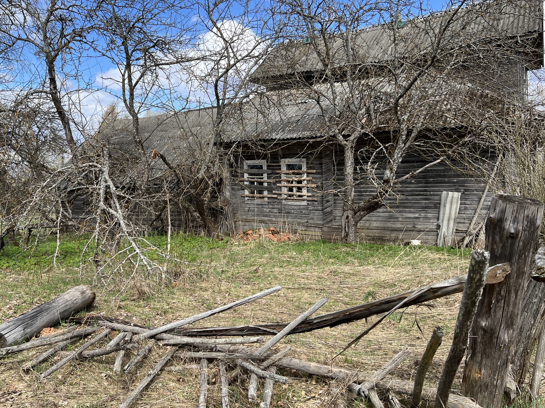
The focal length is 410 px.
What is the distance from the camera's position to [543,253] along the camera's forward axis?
10.3 feet

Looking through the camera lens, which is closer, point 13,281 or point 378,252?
point 13,281

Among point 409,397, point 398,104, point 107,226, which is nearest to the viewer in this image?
point 409,397

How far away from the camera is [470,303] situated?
2.42 m

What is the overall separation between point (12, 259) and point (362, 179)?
872cm

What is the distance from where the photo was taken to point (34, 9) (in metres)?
10.1

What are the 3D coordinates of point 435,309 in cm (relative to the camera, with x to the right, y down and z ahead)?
(217, 140, 559)

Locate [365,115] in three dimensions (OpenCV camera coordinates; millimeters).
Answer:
(2236, -2136, 9931)

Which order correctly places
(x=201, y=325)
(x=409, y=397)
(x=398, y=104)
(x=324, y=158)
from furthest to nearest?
1. (x=324, y=158)
2. (x=398, y=104)
3. (x=201, y=325)
4. (x=409, y=397)

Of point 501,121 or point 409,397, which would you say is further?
point 501,121

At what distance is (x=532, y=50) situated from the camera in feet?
33.5

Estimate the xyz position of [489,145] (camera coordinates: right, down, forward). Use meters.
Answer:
(5.03, -1.37, 9.64)

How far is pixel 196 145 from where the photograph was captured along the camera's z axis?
11741 millimetres

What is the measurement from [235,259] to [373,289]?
341 centimetres

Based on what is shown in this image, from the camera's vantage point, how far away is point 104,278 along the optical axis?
6818mm

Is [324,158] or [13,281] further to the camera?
[324,158]

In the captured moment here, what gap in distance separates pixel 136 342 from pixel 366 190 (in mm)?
8466

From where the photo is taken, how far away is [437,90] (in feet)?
30.4

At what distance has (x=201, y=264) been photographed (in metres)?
8.24

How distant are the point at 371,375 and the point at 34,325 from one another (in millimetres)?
3741

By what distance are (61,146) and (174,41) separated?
3990 millimetres

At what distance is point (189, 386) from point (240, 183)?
9.36 metres

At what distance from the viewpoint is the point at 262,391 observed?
11.5 feet
